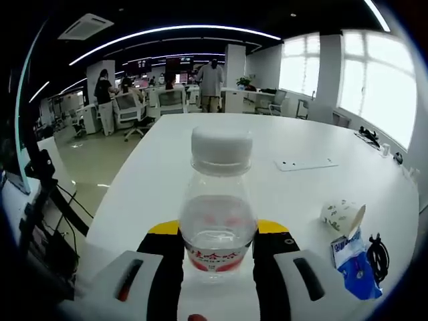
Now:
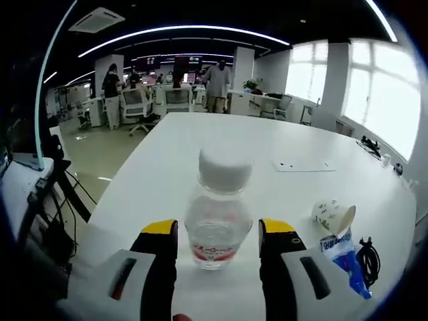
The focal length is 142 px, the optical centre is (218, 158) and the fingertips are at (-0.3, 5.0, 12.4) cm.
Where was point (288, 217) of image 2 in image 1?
[292, 219]
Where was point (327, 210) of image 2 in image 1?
[337, 212]
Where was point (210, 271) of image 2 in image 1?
[213, 285]
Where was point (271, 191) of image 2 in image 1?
[276, 193]
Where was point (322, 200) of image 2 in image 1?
[330, 201]
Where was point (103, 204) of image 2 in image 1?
[100, 216]
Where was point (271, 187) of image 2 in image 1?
[275, 189]
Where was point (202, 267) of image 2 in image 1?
[202, 279]
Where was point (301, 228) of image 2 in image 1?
[308, 231]
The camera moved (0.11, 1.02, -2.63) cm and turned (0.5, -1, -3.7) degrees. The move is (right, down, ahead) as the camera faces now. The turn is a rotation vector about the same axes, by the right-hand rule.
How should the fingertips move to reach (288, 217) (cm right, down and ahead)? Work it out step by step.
In image 1: (292, 219)
Lens distortion: too large to triangulate
Estimated depth ≈ 24.3 cm
Right of the camera ≈ 14.2 cm
Down from the camera ≈ 11.7 cm
From the fingertips = (right, down, depth) − fingertips = (14.2, 11.7, 24.3) − (-0.3, 5.0, 12.4) = (14.5, 6.7, 11.9) cm
If I closed now, would that point be between the fingertips? no
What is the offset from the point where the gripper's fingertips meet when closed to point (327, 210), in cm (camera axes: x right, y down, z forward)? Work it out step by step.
In image 1: (337, 212)
Lens distortion: too large to triangulate
Estimated depth ≈ 18.5 cm
Right of the camera ≈ 19.6 cm
Down from the camera ≈ 9.3 cm
From the fingertips = (right, down, depth) − fingertips = (19.6, 9.3, 18.5) − (-0.3, 5.0, 12.4) = (19.9, 4.3, 6.1) cm
If I closed now, would that point be between the fingertips? no
